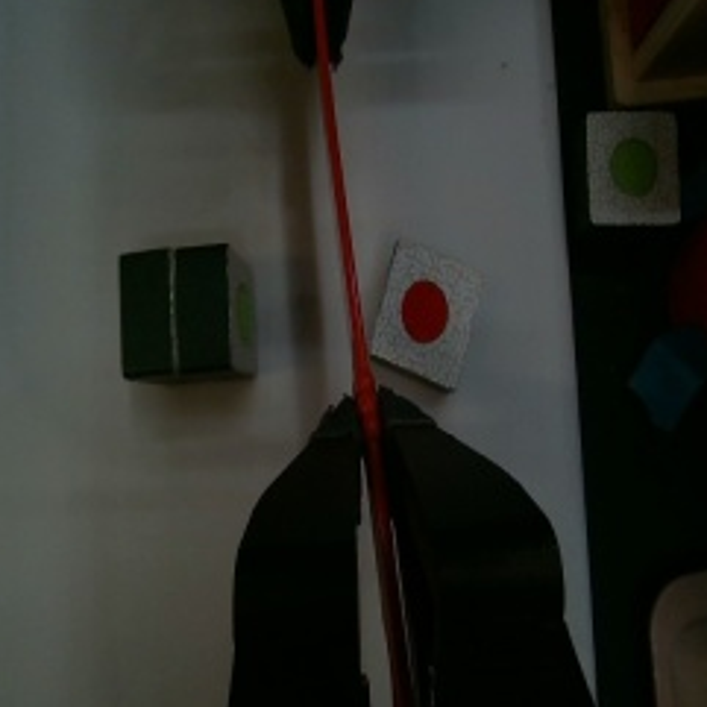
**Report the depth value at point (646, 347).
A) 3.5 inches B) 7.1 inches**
B)

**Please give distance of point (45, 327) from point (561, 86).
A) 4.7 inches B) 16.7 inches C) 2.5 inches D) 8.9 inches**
D)

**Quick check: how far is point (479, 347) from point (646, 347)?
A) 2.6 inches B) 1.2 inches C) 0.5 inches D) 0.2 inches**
A)

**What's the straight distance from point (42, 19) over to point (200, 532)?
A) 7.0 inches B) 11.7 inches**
A)

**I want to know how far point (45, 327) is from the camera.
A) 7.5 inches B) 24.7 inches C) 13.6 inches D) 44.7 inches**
A)

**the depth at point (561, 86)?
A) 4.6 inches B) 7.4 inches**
B)

